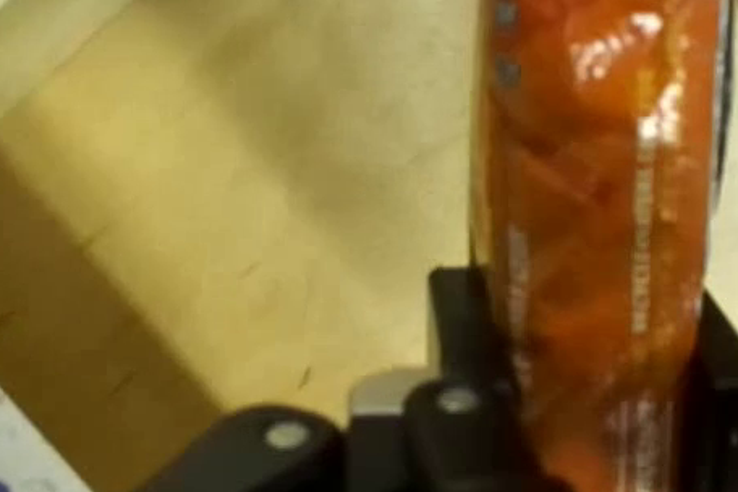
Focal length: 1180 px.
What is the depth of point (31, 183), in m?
0.314
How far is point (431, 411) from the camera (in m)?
0.125
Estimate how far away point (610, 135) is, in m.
0.132
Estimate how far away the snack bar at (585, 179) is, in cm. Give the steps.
Actual size ≈ 2.8 cm
Endpoints: (474, 172), (717, 188)
Apparent size = √((717 − 474)² + (188 − 172)²) = 244 px
Distance = focal length × actual size / apparent size = 1180 × 2.8 / 244 = 13.5 cm
